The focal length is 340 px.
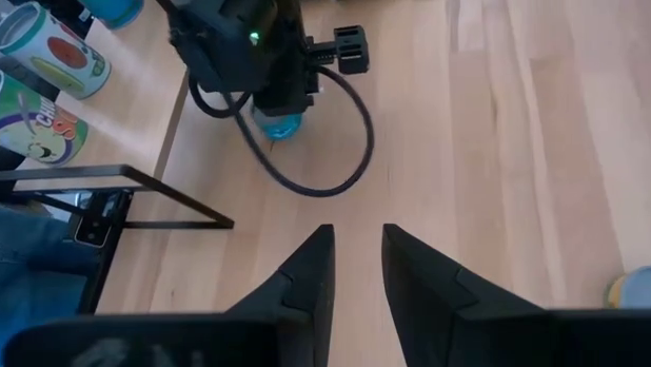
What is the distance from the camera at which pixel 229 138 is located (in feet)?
1.69

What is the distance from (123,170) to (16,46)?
0.623 ft

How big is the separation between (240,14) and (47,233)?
44.0 cm

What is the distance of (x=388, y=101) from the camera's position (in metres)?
0.45

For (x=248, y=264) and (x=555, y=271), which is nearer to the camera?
(x=555, y=271)

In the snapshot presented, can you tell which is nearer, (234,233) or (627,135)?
(627,135)

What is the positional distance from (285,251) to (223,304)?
9.9cm

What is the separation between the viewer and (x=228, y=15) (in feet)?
0.74

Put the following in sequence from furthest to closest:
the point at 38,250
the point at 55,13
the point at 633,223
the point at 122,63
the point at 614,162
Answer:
the point at 55,13 > the point at 38,250 > the point at 122,63 > the point at 614,162 > the point at 633,223

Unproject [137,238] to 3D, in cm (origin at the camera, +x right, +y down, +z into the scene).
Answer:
(-27.4, 8.1, 49.7)

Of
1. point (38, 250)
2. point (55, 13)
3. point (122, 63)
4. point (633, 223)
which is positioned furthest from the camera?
point (55, 13)

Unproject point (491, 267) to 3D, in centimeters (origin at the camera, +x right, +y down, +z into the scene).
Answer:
(16.6, 8.4, 33.7)

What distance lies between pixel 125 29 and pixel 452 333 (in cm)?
53.2

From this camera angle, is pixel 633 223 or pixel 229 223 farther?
pixel 229 223

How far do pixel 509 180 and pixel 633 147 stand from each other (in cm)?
12.1

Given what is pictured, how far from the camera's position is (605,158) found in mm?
342

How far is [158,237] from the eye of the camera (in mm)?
486

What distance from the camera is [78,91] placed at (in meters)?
0.40

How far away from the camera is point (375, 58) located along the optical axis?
488 mm

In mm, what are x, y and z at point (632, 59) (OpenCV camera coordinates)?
(342, -138, 371)

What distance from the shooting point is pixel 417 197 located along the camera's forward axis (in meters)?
0.39

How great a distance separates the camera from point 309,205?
430 millimetres

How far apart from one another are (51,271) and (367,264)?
445 millimetres
